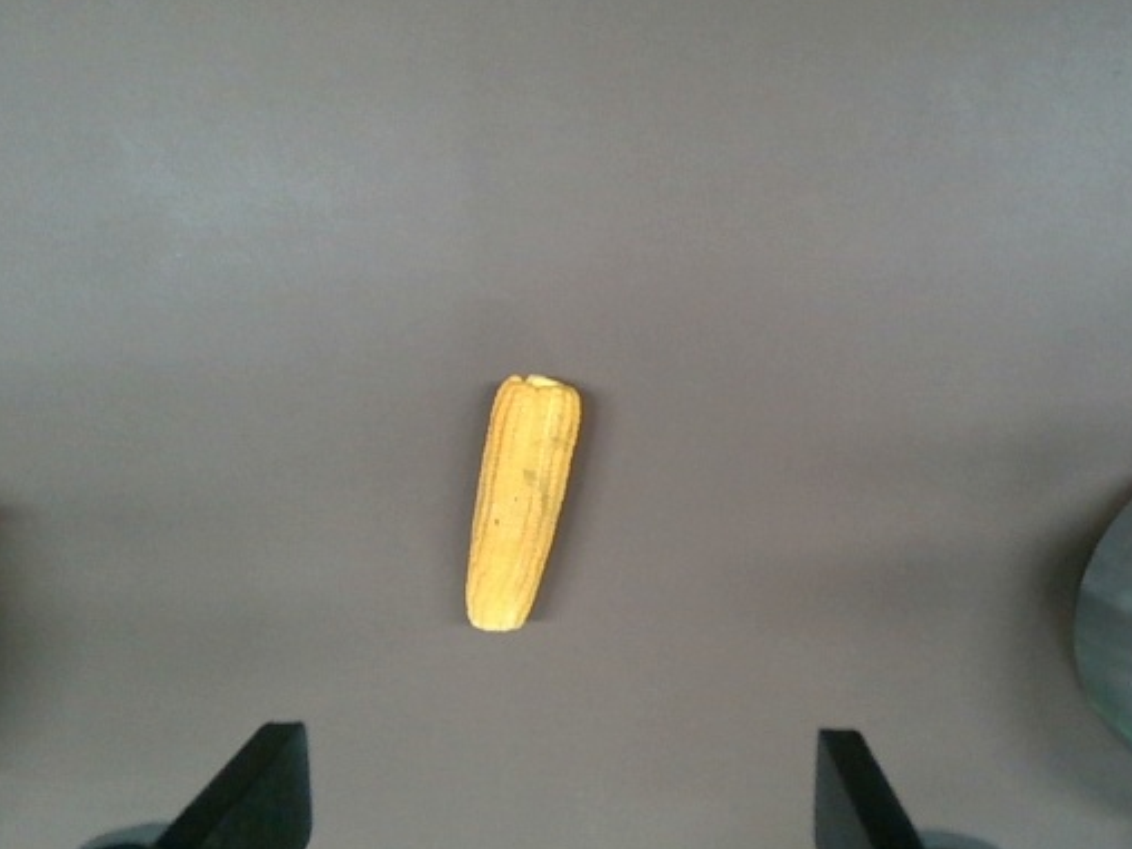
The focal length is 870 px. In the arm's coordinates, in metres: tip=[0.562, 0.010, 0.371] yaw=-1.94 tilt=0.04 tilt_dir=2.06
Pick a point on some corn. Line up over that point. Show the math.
Corn: at (535, 420)
Where the gripper would land: (619, 444)
Error right in the image: about -0.046 m
Error up in the image: about 0.021 m
Image right, in the arm's axes = (cos(yaw), sin(yaw)) = (cos(-1.94), sin(-1.94)) = (-0.361, -0.933)
Image up, in the arm's axes = (-sin(yaw), cos(yaw)) = (0.933, -0.361)
Move = error right * image right + error up * image up = -0.046 * (-0.361, -0.933) + 0.021 * (0.933, -0.361) = (0.036, 0.035) m
New position = tip + move = (0.562, 0.010) + (0.036, 0.035) = (0.598, 0.045) m
Distance to move = sqrt(0.036^2 + 0.035^2) = 0.050 m
Lined up to begin with (within 0.02 m)? 0.050 >= 0.02, so no
